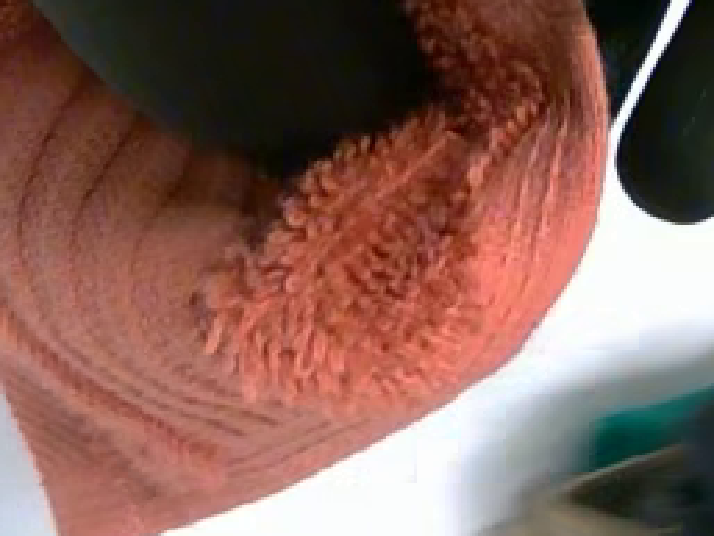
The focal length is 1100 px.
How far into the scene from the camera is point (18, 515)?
275 millimetres

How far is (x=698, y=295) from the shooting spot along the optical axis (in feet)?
1.583

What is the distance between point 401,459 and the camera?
1.157 feet

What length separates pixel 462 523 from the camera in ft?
1.190

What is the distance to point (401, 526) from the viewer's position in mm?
347

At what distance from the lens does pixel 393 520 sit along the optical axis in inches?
13.59

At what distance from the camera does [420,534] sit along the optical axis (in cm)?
35.1

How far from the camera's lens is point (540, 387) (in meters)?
0.400
